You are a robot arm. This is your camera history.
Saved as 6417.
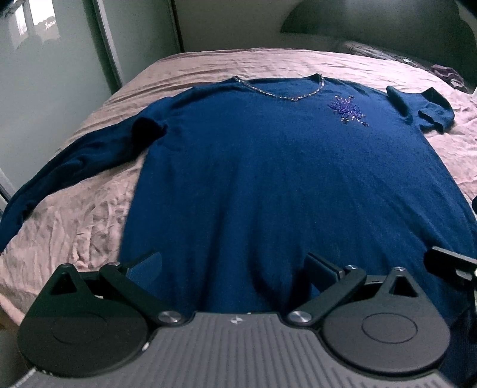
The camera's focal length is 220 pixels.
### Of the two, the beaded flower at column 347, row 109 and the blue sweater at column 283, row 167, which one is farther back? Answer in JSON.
{"result": "beaded flower"}

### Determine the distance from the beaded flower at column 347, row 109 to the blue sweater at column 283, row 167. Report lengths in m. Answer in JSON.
{"result_m": 0.206}

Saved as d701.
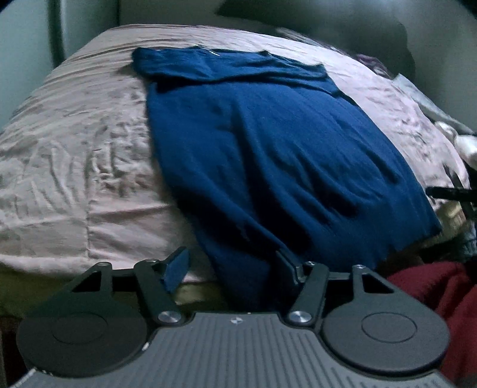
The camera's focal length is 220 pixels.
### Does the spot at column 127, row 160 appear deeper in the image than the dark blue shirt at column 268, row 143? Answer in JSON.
{"result": false}

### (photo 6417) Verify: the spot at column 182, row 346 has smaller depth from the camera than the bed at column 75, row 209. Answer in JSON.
{"result": true}

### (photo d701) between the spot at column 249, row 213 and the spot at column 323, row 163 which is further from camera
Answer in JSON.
{"result": "spot at column 323, row 163"}

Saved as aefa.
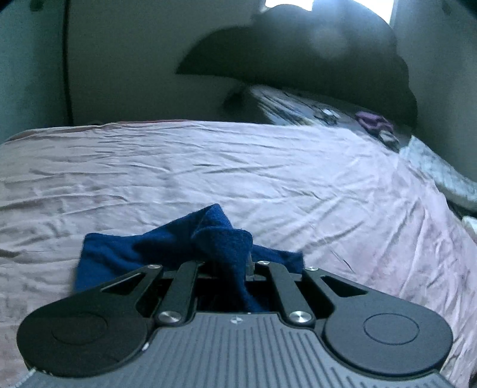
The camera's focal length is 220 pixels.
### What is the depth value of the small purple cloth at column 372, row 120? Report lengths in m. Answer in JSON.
{"result_m": 0.968}

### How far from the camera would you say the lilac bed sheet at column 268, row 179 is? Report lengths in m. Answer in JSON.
{"result_m": 0.402}

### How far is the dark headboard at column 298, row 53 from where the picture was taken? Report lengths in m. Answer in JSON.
{"result_m": 1.138}

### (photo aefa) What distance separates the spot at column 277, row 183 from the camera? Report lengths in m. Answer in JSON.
{"result_m": 0.397}

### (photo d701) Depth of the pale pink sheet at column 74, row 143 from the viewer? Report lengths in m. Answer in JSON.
{"result_m": 0.194}

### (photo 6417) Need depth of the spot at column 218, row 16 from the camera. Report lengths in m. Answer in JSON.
{"result_m": 1.175}

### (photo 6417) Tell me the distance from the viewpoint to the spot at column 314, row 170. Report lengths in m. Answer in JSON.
{"result_m": 0.218}

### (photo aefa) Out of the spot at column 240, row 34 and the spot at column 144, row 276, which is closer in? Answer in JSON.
{"result": "spot at column 144, row 276"}

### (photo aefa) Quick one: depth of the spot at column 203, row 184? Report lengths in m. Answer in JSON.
{"result_m": 0.361}

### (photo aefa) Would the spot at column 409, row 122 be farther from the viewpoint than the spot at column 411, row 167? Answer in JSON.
{"result": true}

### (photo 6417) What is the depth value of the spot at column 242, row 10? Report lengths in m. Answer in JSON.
{"result_m": 1.124}

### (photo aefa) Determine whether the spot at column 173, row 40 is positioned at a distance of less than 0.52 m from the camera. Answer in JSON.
{"result": false}

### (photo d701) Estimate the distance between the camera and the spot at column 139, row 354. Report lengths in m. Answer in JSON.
{"result_m": 0.044}

